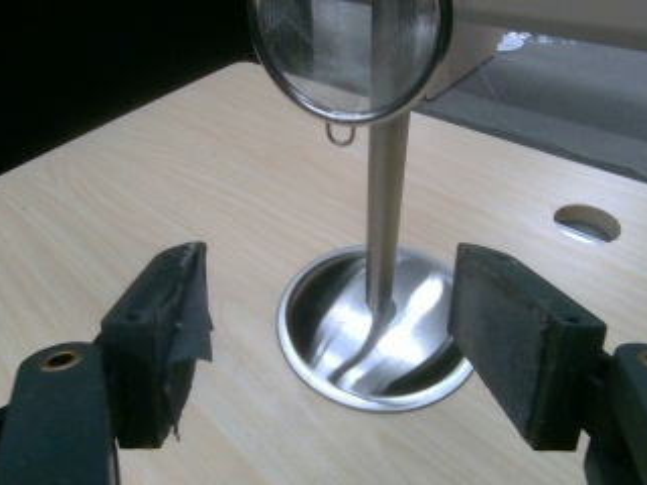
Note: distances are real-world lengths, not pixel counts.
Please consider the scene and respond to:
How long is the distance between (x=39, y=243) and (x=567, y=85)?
7.450ft

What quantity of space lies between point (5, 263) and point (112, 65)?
1.492 ft

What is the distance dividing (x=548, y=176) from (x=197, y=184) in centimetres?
35.4

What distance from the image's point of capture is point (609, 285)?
348 millimetres

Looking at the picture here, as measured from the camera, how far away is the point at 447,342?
0.31m

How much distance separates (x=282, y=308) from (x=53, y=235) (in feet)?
0.83

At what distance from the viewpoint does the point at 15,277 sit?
0.37 meters

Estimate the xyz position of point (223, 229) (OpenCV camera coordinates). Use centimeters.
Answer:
(-9.4, -1.2, 40.5)

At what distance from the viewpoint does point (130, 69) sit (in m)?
0.73

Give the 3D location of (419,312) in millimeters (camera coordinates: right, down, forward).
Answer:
(69, 51, 326)

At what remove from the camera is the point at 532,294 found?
79 mm

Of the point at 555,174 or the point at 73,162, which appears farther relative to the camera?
the point at 73,162

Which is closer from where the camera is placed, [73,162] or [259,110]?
[73,162]

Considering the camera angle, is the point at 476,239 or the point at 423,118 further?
the point at 423,118

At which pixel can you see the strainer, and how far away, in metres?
[352,55], 0.181 metres

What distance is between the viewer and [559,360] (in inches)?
2.81

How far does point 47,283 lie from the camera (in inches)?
14.31

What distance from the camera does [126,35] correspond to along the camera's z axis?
0.71 meters
